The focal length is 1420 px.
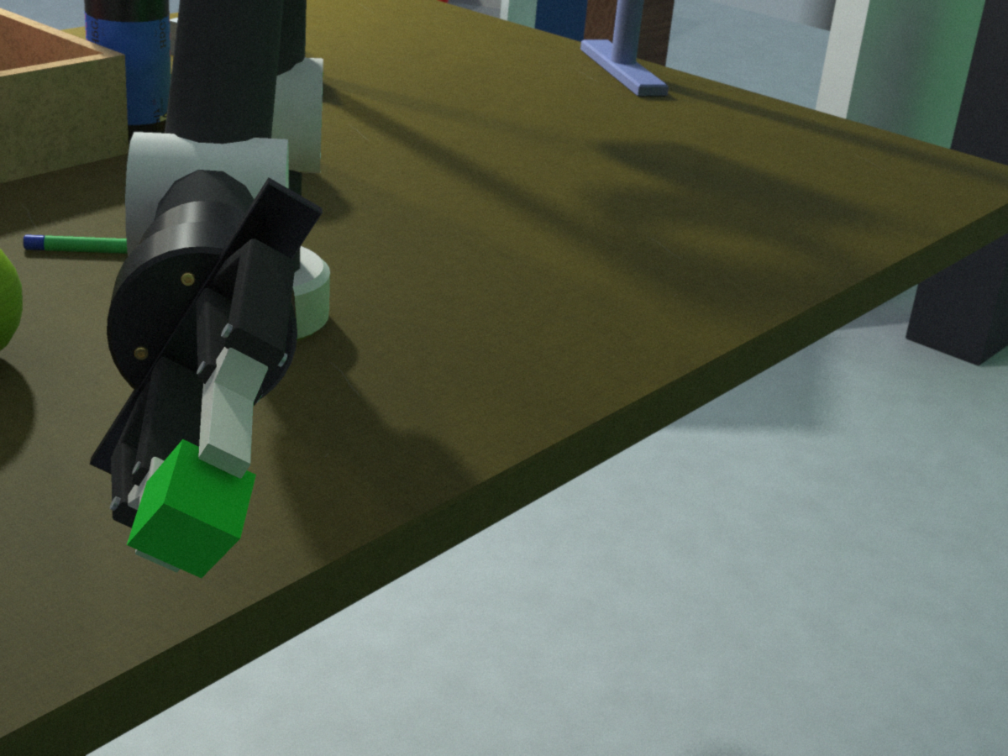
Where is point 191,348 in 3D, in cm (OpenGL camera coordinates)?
(-11.3, 1.1, -51.3)

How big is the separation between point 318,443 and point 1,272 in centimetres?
18.7

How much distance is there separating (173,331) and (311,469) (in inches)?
7.63

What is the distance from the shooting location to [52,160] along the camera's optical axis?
1.019 metres

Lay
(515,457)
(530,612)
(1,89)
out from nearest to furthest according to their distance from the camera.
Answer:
(515,457) → (1,89) → (530,612)

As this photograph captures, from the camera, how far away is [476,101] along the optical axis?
4.149 ft

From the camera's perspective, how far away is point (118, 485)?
0.472m

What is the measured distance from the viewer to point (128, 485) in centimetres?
47.1

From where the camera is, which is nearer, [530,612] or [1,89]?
[1,89]

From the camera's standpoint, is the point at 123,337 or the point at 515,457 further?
the point at 515,457

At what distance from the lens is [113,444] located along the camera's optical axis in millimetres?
525

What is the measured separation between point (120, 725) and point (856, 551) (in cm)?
180.5

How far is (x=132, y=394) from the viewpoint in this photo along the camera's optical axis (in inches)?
20.50

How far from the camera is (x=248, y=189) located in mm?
612

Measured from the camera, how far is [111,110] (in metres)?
1.043

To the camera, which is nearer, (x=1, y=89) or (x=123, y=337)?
(x=123, y=337)

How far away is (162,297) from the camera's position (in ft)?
1.669

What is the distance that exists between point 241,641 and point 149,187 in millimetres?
196

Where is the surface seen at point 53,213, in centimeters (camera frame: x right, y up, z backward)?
(-30.2, 11.0, -95.2)

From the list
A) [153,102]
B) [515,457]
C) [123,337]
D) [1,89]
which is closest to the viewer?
[123,337]

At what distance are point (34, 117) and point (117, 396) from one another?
34.3cm

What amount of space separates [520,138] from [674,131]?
0.145 meters

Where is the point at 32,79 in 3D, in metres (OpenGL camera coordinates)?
(-0.326, 0.206, -0.983)
